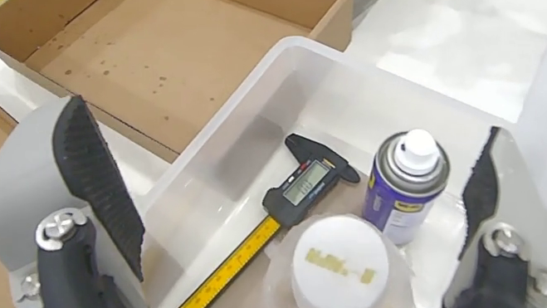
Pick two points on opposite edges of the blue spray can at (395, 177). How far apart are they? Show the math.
Real span ≈ 4.0 cm
Edge pixels: (373, 163), (433, 202)
Span in the image = √((433 - 373)² + (202 - 163)²) = 72 px
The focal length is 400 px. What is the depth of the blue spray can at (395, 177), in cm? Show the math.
Depth = focal length · real span / span in the image = 400 · 4.0 / 72 = 22.2 cm
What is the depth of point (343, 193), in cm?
32.5
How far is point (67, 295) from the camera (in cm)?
7.2
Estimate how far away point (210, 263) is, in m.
0.300
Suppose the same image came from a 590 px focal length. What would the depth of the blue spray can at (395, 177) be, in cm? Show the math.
Depth = focal length · real span / span in the image = 590 · 4.0 / 72 = 32.8 cm
